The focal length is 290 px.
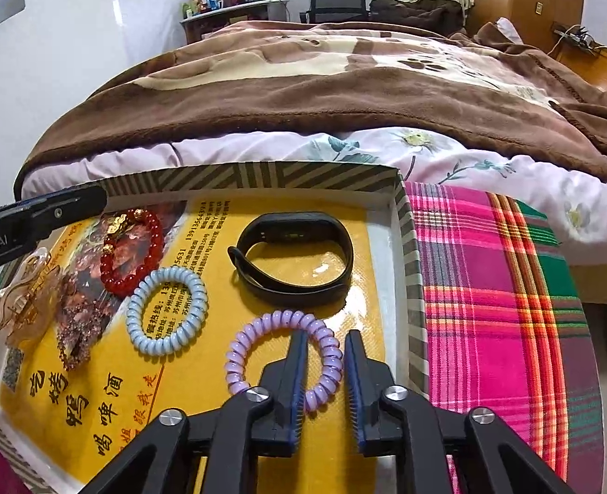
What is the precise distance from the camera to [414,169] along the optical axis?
0.980 ft

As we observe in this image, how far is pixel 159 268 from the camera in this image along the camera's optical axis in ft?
0.551

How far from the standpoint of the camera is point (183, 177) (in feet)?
0.629

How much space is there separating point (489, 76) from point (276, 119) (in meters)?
0.774

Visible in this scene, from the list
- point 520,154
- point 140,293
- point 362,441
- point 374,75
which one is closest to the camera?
point 362,441

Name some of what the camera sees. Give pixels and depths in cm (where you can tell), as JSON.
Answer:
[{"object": "black wristband", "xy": [298, 258], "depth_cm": 16.3}, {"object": "purple coil band", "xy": [280, 355]}, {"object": "striped-rim box", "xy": [411, 254], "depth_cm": 12.3}, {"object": "clear hair clip", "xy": [26, 295]}, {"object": "blue coil band", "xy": [166, 311]}, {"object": "pink rhinestone chain", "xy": [79, 328]}]

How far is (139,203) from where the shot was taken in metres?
0.214

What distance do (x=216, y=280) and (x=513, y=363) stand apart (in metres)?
0.172

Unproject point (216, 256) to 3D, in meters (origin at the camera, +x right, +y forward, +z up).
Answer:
(-0.054, 0.170, -0.006)

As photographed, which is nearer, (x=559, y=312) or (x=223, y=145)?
(x=559, y=312)

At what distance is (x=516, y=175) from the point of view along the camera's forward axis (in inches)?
11.25

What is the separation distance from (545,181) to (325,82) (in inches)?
16.31

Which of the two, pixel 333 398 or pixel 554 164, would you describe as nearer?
pixel 333 398

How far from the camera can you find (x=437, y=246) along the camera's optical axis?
0.538ft

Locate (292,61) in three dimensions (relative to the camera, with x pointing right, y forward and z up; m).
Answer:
(-0.036, 0.619, 0.477)

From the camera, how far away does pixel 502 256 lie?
0.505 feet

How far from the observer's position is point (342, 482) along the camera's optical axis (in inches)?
3.45

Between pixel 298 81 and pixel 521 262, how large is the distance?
51.7cm
